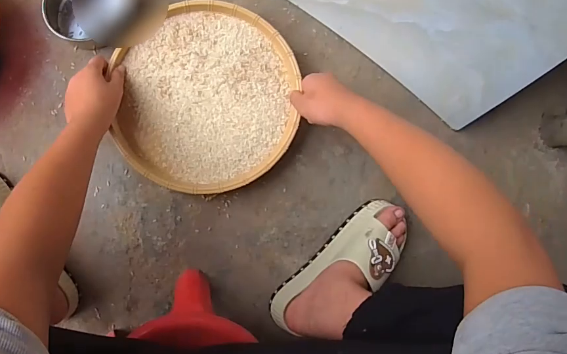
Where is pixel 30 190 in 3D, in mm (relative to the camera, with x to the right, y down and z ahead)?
(-204, 9, 282)

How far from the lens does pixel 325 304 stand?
51.4 centimetres

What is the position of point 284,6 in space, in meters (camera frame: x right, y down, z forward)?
(0.009, -0.267, 0.598)

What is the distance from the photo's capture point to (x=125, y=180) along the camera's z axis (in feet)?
1.802

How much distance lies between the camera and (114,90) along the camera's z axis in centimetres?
46.1

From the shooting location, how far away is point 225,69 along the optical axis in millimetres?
544

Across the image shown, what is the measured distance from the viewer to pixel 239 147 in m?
0.549

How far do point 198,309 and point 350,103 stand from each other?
1.047 feet

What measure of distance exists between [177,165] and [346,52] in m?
0.317

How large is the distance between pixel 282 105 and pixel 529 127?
544mm

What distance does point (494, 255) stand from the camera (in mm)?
256

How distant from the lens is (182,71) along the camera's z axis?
53.3 centimetres

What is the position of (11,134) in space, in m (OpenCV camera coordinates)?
(-0.395, -0.069, 0.497)

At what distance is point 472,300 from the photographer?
10.30 inches

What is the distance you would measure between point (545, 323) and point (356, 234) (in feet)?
1.314

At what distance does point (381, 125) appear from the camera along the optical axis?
0.392m

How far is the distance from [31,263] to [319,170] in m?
0.451
